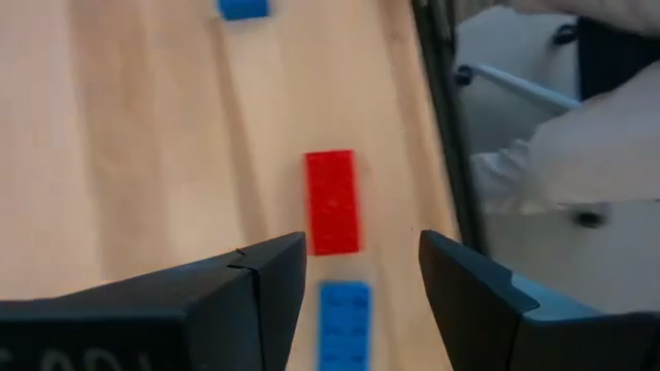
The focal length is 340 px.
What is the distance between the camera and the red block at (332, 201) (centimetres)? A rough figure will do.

about 21 centimeters

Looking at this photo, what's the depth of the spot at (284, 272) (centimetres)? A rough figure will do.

about 8 centimeters

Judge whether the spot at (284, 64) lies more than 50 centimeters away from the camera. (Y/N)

N

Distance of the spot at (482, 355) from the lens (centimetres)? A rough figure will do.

about 7 centimeters

